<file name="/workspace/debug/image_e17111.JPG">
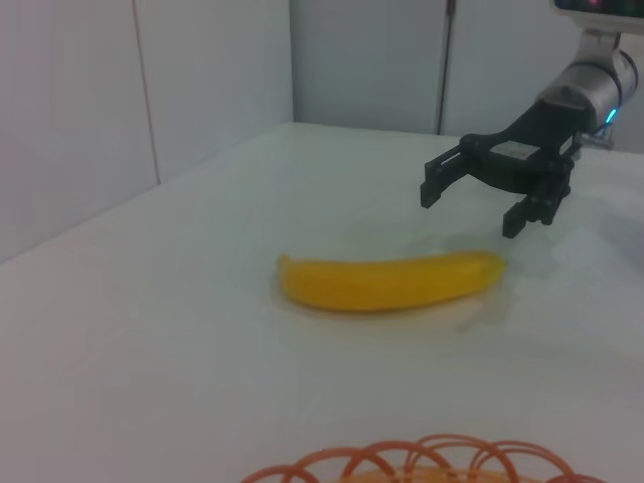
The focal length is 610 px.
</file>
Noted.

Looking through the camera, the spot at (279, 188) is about 29 inches away.
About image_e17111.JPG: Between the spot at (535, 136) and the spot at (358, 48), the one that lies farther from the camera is the spot at (358, 48).
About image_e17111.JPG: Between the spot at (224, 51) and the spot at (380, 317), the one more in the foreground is the spot at (380, 317).
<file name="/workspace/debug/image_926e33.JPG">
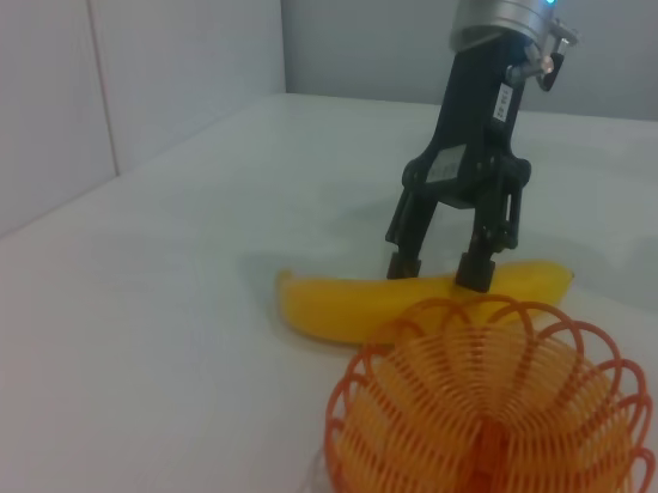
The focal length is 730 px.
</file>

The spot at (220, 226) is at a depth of 23 inches.
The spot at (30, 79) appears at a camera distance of 23 inches.
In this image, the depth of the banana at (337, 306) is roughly 17 inches.
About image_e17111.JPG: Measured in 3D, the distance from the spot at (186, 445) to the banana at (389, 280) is 8 inches.
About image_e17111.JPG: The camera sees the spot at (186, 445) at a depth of 14 inches.
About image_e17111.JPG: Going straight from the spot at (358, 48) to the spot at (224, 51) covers 10 inches.
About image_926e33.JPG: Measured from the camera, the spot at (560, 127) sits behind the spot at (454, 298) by 15 inches.
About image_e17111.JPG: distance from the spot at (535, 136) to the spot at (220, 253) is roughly 12 inches
